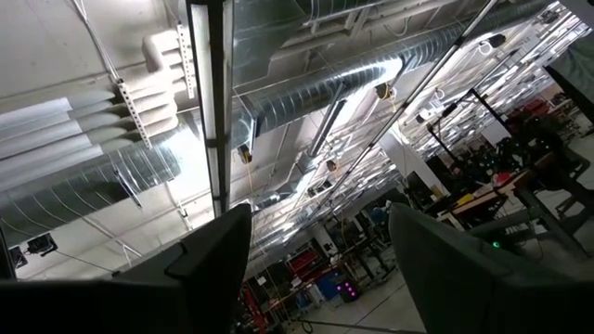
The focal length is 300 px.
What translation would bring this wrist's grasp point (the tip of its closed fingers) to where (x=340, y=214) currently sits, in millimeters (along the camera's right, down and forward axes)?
(856, 961, 5766)

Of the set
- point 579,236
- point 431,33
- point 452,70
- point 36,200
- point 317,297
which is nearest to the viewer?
point 36,200

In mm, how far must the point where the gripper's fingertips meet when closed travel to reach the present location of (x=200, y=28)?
1483

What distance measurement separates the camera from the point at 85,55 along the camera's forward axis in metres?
1.995

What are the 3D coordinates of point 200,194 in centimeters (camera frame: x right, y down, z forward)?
(-133.1, 42.0, 423.6)

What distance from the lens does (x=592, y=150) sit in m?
4.171

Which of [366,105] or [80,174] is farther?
[366,105]

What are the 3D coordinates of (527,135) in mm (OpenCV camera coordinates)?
(2554, -314, 3289)

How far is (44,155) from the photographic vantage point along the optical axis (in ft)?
6.150

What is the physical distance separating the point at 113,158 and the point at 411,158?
3923 millimetres

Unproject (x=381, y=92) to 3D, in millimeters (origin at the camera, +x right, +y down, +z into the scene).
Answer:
(1302, -1089, 4545)

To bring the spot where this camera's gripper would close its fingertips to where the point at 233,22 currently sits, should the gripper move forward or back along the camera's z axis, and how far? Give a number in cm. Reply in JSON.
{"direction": "forward", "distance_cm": 133.9}

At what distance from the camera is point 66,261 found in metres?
3.674

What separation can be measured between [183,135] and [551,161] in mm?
3679

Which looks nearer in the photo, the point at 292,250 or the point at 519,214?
the point at 519,214

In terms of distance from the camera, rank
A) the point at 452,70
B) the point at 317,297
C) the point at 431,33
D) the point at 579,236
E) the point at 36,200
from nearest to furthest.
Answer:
1. the point at 36,200
2. the point at 579,236
3. the point at 431,33
4. the point at 452,70
5. the point at 317,297

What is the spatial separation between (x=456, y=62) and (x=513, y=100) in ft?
3.905

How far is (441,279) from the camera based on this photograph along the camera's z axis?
0.248 feet

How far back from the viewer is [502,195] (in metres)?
3.117

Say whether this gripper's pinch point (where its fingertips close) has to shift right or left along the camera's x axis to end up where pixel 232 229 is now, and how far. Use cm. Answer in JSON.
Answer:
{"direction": "left", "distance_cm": 2.8}

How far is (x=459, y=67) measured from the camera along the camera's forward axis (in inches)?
193.40

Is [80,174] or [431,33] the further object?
[431,33]

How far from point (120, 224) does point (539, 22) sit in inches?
270.29

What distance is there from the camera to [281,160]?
5.114 m

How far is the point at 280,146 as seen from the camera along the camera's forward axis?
4630mm

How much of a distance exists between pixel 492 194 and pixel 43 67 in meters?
3.995

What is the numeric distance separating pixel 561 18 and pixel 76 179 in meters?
6.605
